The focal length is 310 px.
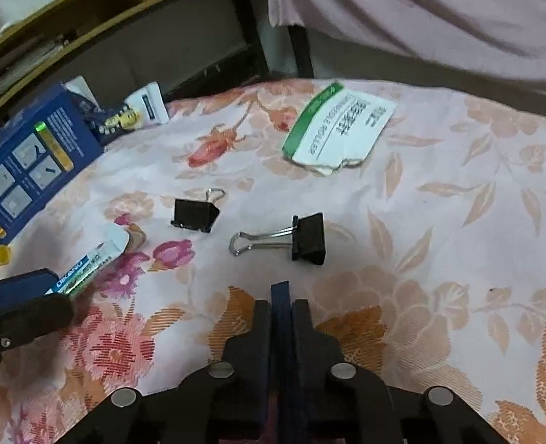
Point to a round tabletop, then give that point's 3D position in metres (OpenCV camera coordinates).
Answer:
(509, 215), at (0.123, -0.004, 0.130)

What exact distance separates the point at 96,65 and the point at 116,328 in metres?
1.163

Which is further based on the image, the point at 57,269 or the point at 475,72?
the point at 475,72

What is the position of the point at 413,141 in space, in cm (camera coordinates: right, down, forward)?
(8.8, -5.1, 18.0)

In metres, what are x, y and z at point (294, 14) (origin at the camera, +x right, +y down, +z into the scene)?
(0.078, -0.765, 0.975)

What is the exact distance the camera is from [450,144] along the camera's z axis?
6.61 inches

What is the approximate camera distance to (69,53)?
0.580 metres

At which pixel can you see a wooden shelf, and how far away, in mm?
(111, 5), 741 mm

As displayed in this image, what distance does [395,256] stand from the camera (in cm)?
14.0

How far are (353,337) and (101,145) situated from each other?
0.878 feet

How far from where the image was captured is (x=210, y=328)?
123 mm

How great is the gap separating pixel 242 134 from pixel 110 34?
29.21 inches

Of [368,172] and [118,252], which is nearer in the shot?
[118,252]

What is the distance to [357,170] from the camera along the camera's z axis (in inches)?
7.22

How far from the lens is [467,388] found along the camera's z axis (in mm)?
84

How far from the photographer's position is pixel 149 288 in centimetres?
13.7

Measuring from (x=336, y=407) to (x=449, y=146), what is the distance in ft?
0.543

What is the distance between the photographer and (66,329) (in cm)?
13.2

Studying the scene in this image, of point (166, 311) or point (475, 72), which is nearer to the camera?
point (166, 311)
